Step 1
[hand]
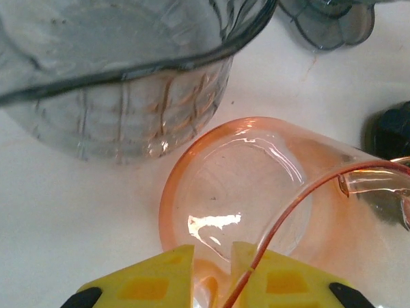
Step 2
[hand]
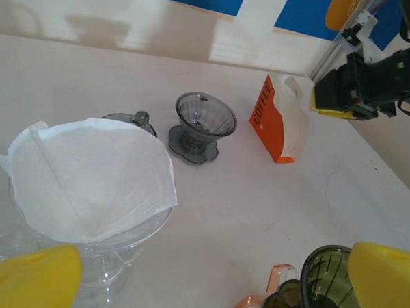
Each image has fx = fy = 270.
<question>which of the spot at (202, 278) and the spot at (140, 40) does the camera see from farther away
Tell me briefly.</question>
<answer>Probably the spot at (140, 40).</answer>
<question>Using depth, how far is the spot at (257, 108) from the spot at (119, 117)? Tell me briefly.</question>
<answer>Straight line: 32.8 centimetres.</answer>
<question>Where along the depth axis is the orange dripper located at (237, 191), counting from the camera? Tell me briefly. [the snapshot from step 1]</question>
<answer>16.3 centimetres from the camera.</answer>
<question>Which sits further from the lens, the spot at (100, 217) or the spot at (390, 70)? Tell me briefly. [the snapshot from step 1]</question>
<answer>Probably the spot at (390, 70).</answer>
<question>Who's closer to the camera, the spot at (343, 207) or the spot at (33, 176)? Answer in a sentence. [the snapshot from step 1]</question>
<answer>The spot at (33, 176) is the nearer one.</answer>
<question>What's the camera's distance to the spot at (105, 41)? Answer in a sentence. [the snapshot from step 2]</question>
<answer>The spot at (105, 41) sits about 61.6 centimetres away.</answer>
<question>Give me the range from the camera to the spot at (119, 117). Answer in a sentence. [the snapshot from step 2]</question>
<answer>It's about 34.2 centimetres away.</answer>
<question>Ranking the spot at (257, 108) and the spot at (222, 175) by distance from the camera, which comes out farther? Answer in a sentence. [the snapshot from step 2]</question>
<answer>It would be the spot at (257, 108).</answer>
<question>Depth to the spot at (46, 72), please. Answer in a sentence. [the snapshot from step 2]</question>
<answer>It's roughly 49.5 centimetres from the lens.</answer>
